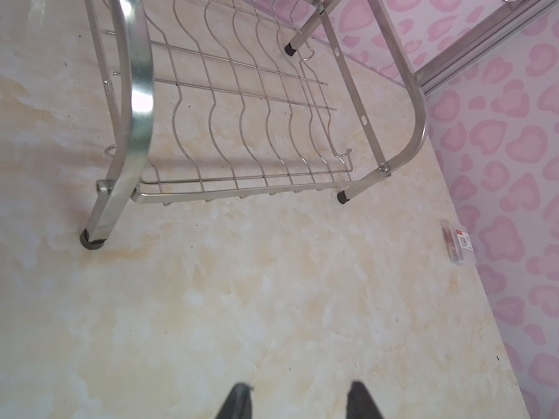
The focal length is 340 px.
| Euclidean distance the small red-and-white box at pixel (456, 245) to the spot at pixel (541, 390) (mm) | 313 |
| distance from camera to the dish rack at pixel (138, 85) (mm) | 162 |
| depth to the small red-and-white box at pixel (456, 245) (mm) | 613 |
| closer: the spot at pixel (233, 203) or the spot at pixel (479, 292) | spot at pixel (233, 203) |
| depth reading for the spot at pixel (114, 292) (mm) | 260 |
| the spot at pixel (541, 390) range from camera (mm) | 627 |
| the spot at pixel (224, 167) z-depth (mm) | 364 |
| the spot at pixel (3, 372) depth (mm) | 209 |
